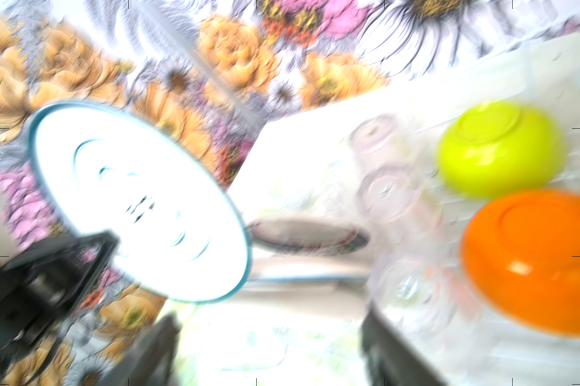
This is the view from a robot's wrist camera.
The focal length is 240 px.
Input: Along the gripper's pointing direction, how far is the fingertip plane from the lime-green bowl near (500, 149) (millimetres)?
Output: 165 mm
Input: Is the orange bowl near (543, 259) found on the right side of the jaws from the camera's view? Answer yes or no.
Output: yes
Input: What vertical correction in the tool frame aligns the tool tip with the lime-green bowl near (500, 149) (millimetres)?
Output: up 15 mm
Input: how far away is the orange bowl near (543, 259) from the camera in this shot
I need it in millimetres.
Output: 176 mm
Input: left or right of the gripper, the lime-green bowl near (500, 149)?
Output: right
